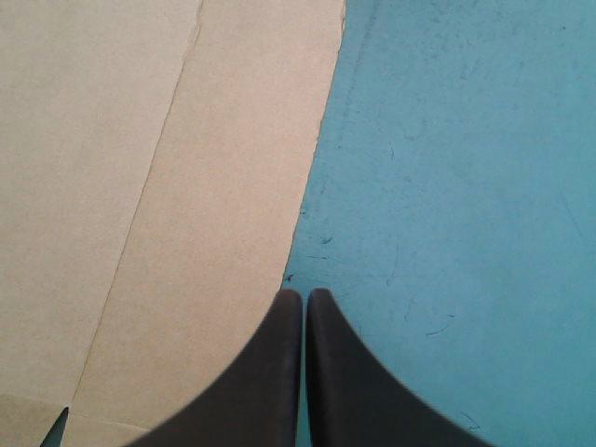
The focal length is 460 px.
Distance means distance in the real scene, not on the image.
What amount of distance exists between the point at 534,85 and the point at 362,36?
4.85 inches

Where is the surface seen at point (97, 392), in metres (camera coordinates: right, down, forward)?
(-0.113, 0.108, 0.263)

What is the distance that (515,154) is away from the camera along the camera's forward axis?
311mm

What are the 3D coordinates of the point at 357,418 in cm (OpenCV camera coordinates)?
(0.8, 3.1, 6.6)

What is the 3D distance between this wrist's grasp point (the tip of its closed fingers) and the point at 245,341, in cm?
16.4

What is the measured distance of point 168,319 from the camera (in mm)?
274

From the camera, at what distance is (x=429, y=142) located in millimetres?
310

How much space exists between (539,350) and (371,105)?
0.615 feet

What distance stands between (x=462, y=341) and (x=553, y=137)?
151mm

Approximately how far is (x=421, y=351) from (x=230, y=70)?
218 mm

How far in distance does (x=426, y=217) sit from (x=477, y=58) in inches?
4.72

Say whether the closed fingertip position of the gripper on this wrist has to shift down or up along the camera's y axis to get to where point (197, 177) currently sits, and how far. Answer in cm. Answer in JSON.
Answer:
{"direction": "up", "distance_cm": 4.8}

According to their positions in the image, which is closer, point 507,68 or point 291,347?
point 291,347

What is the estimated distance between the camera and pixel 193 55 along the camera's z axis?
12.18 inches

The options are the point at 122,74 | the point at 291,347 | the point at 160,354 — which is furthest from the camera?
the point at 122,74

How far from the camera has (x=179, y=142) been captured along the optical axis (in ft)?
0.971

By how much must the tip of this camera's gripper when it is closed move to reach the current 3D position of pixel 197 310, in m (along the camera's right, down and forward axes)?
(-0.061, 0.033, 0.154)

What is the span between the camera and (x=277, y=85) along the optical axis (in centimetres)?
31.0

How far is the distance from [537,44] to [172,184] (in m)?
0.270

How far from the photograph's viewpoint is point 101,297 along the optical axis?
273 mm

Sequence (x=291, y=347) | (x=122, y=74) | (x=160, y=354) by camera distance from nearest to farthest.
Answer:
(x=291, y=347) < (x=160, y=354) < (x=122, y=74)

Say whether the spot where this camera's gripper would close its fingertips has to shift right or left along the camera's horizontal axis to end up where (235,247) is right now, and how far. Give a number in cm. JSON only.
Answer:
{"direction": "left", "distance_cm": 4.0}

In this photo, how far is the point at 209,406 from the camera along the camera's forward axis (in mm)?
69

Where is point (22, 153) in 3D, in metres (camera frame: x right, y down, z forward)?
(-0.168, -0.030, 0.284)

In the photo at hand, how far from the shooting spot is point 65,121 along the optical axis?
0.291 meters

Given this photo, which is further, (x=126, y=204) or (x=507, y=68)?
(x=507, y=68)

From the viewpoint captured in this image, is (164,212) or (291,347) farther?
(164,212)
